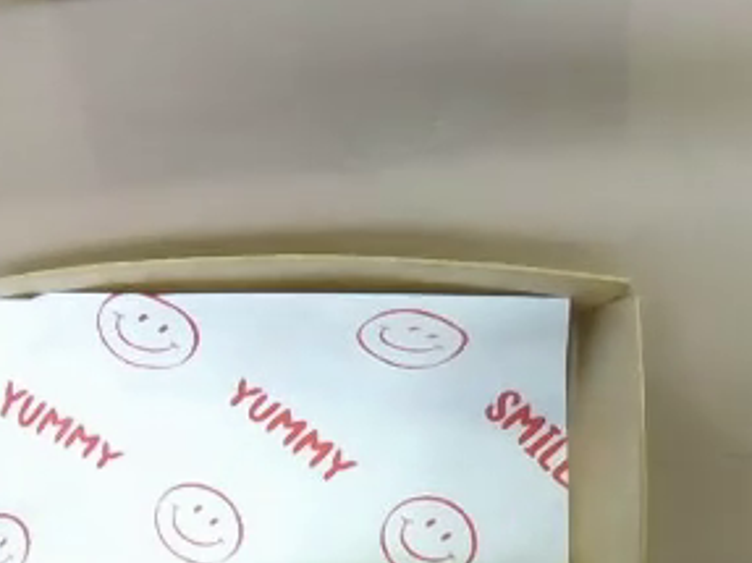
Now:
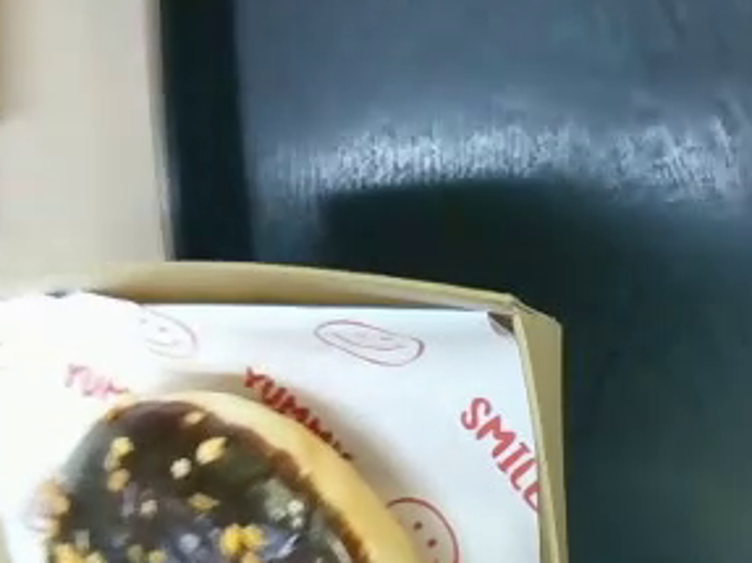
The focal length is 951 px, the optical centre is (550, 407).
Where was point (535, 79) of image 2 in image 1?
out of view
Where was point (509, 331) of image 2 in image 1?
moved
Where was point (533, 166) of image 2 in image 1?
out of view
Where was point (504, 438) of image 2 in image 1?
moved
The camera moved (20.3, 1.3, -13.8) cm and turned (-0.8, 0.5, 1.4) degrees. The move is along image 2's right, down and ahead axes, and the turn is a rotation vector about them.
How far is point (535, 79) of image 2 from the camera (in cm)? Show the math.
Same point in image 1: out of view, so can't triangulate
Depth by eye ≈ 26.8 cm
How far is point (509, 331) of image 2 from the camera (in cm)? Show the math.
Same point in image 1: it moved, so can't triangulate
Depth by eye ≈ 14.0 cm
